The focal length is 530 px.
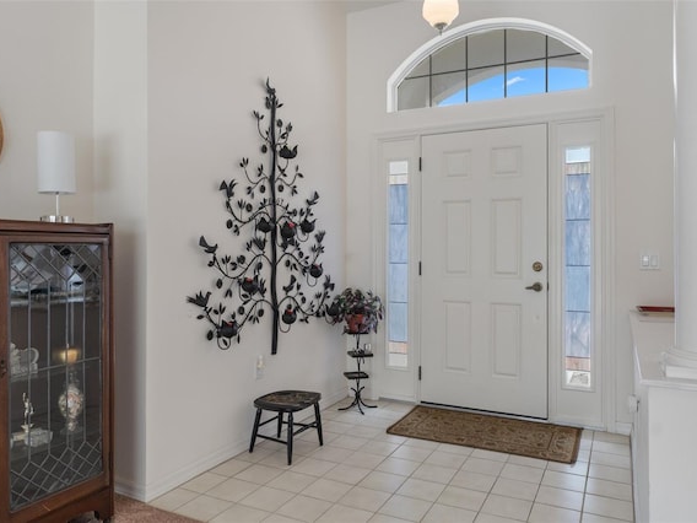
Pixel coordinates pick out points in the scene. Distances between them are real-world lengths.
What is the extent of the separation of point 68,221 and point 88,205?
1.75 ft

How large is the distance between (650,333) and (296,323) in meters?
2.22

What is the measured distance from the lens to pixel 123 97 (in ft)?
8.96

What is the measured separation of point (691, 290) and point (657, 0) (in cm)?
265

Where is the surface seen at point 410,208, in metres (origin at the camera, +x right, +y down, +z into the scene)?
(0.49, -0.42, 4.24)

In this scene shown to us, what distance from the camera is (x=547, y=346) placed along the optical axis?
12.3ft

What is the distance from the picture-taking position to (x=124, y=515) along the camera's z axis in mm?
2483

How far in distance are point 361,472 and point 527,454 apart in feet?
3.33

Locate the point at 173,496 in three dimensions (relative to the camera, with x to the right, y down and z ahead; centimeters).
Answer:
(-88, 118, 268)

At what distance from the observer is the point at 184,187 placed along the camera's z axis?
2.85 metres

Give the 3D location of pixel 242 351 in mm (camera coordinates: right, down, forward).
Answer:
(-648, 551, 3269)

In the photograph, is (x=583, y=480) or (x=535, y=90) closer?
(x=583, y=480)

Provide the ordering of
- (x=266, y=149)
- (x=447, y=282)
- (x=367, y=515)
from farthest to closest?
(x=447, y=282)
(x=266, y=149)
(x=367, y=515)

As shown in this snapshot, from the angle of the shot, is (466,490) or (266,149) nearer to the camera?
(466,490)

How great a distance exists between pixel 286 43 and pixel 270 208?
1.18 metres

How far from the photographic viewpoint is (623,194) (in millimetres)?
3508

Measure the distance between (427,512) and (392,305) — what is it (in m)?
2.01

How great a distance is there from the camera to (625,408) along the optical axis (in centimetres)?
349

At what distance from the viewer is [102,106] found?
2796 mm

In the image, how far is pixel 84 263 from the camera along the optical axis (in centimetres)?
234

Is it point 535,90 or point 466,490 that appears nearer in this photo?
point 466,490

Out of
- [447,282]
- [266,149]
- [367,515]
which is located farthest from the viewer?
[447,282]

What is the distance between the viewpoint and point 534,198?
3776 millimetres
